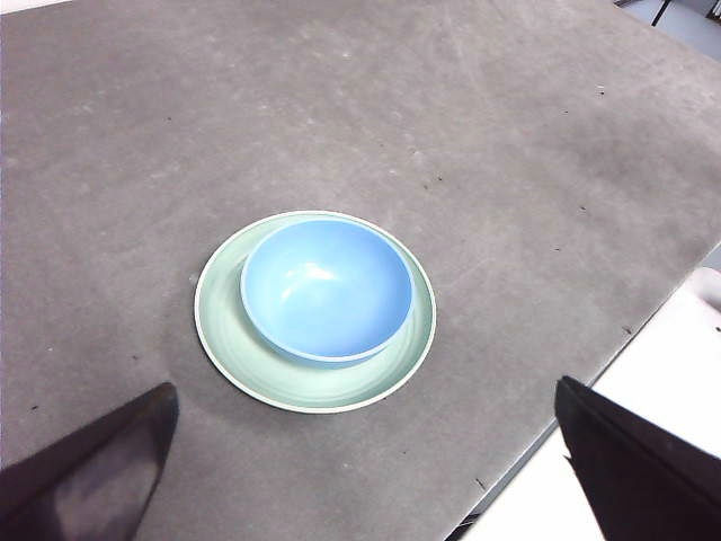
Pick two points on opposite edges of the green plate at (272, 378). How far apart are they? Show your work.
True span ~ 20.2 cm
Edge pixels: (195, 312), (435, 312)
Span in the image = 435 - 195 = 240 px
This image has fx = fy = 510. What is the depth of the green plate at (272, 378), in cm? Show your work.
Distance from the camera = focal length * true span / span in the image = 510 * 20.2 / 240 = 42.9 cm
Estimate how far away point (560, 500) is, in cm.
38.4
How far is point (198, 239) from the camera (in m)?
0.481
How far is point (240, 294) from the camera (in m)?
0.451
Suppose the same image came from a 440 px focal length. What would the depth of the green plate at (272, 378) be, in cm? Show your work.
Distance from the camera = focal length * true span / span in the image = 440 * 20.2 / 240 = 37.0 cm
